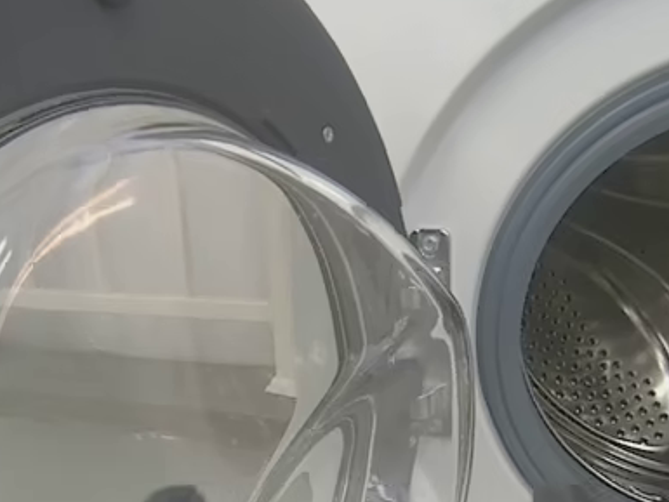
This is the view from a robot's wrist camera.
Input: Taking depth into account, what's the distance between the surface at (364, 191) and the surface at (244, 365)?
Output: The surface at (244, 365) lies at a distance from the surface at (364, 191) of about 156 mm.
Input: Check which of the surface at (588, 270) and the surface at (40, 245) is farther from the camera.
Output: Of the surface at (588, 270) and the surface at (40, 245), the one farther from the camera is the surface at (588, 270).
Input: Need depth of the surface at (555, 101) from the camera.
Output: The distance between the lens and the surface at (555, 101) is 536 mm.
Input: Find the depth of the surface at (195, 310).
Output: The distance between the lens and the surface at (195, 310) is 333 mm.
